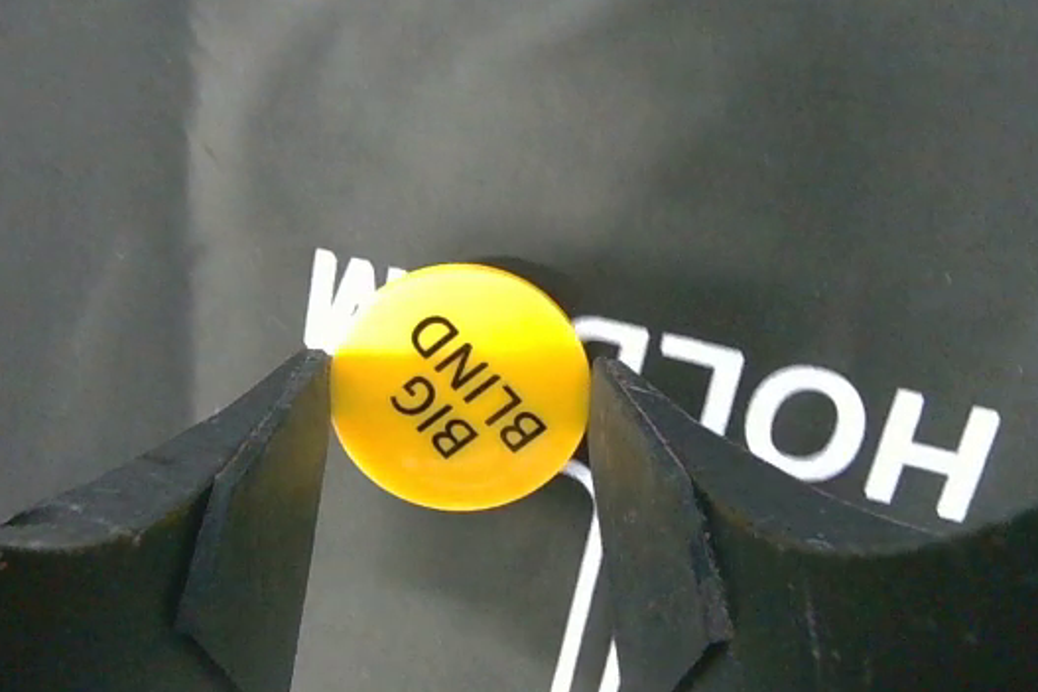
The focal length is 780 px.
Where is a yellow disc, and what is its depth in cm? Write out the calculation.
Location: (461, 371)
Opposite edges: (459, 265), (459, 509)
Apparent size = 509 - 265 = 244 px
Actual size ~ 4.8 cm
Depth = focal length * actual size / apparent size = 780 * 4.8 / 244 = 15.3 cm
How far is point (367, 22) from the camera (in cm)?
15.6
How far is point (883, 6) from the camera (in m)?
0.132
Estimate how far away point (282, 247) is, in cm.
17.0
